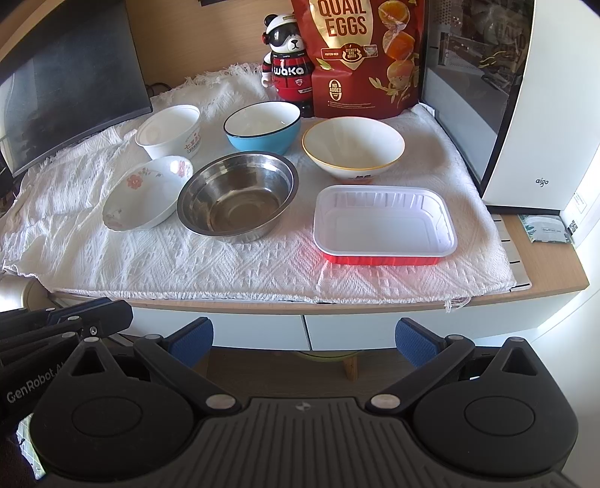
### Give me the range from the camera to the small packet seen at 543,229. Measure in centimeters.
Roughly 32.7 centimeters.

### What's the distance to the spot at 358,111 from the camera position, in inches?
Roughly 20.8 inches.

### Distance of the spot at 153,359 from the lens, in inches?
Depth: 2.7 inches.

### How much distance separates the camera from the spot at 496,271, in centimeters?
29.4 centimeters from the camera.

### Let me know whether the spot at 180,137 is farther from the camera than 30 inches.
No.

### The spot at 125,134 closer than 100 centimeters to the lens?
Yes.

